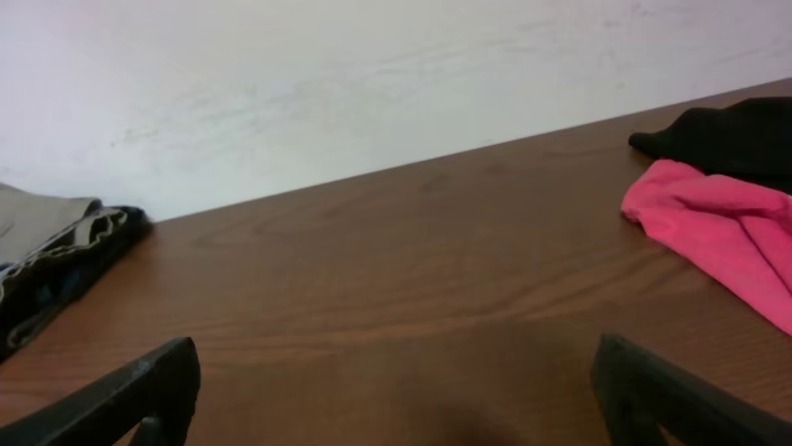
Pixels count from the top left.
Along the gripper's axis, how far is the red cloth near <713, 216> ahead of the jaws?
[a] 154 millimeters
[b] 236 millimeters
b
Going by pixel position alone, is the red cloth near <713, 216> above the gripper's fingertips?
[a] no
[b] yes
b
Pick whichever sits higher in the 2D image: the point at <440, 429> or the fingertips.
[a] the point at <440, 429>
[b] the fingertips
b
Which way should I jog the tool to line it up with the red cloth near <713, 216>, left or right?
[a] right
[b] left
a
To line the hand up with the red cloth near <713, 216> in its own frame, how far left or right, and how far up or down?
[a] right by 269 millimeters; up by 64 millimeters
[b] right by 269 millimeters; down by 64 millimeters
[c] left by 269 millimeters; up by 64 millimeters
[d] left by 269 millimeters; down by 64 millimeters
b
